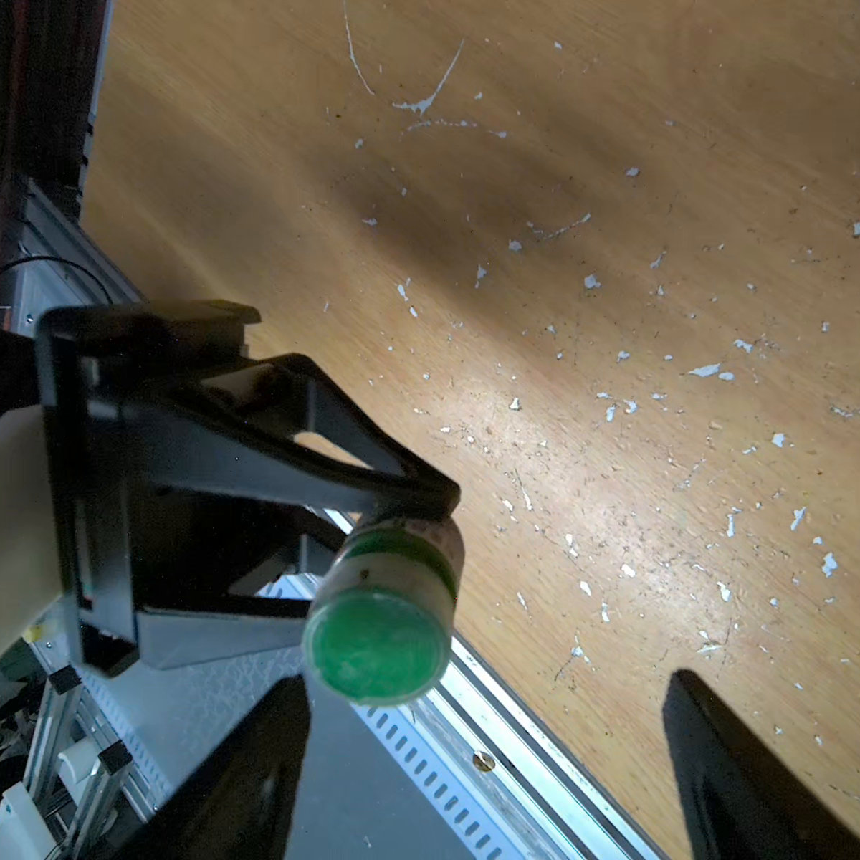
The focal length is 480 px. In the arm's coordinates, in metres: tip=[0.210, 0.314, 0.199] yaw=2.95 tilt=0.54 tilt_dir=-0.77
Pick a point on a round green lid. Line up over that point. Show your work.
Round green lid: pixel (376, 649)
Where the gripper would land: (635, 466)
Gap right in the image ~ -0.023 m
Gap up in the image ~ 0.005 m, after correcting for the viewing angle (in raw pixels, the point is below the landing spot)
Image right, in the arm's axes = (cos(yaw), sin(yaw)) = (cos(2.95), sin(2.95)) = (-0.982, 0.190)
Image up, in the arm's axes = (-sin(yaw), cos(yaw)) = (-0.190, -0.982)
Move = gap right * image right + gap up * image up = -0.023 * (-0.982, 0.190) + 0.005 * (-0.190, -0.982) = (0.022, -0.009) m
Target = tip + move = (0.210, 0.314) + (0.022, -0.009) = (0.232, 0.305) m
Distance to move = sqrt(0.022**2 + (-0.009)**2) = 0.024 m
Lined up before moving (within 0.02 m)? 0.024 >= 0.02, so no
